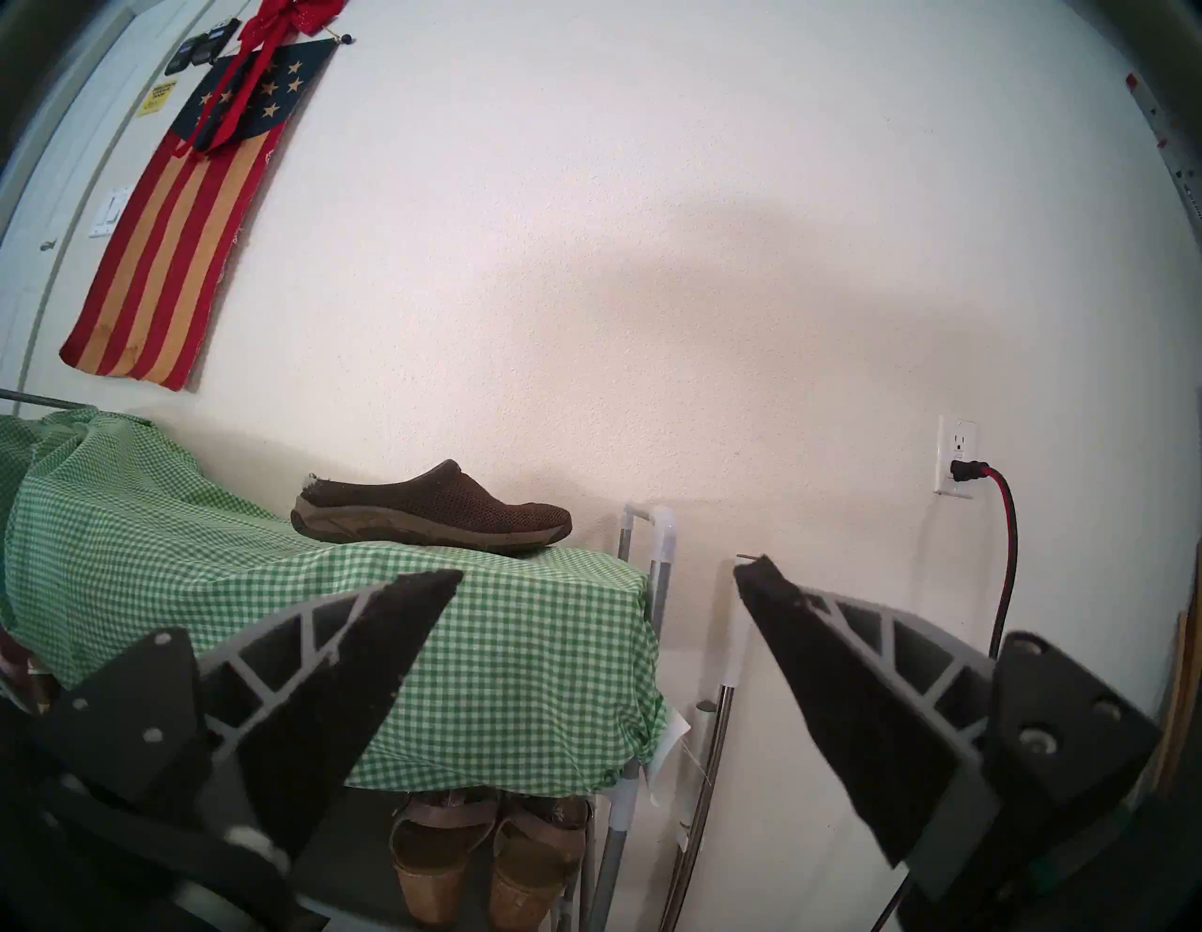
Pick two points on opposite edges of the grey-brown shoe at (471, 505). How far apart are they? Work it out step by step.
Actual span ≈ 25.0 cm
Edges: (300, 495), (568, 512)
Span in the image = √((568 - 300)² + (512 - 495)²) = 269 px
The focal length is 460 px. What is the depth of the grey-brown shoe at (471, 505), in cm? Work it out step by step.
Distance = focal length · actual span / span in the image = 460 · 25.0 / 269 = 42.8 cm
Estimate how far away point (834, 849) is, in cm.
53.5
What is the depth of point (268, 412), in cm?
60.7
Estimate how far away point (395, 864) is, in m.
0.278
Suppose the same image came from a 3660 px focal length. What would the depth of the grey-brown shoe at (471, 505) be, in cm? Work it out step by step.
Distance = focal length · actual span / span in the image = 3660 · 25.0 / 269 = 340.1 cm
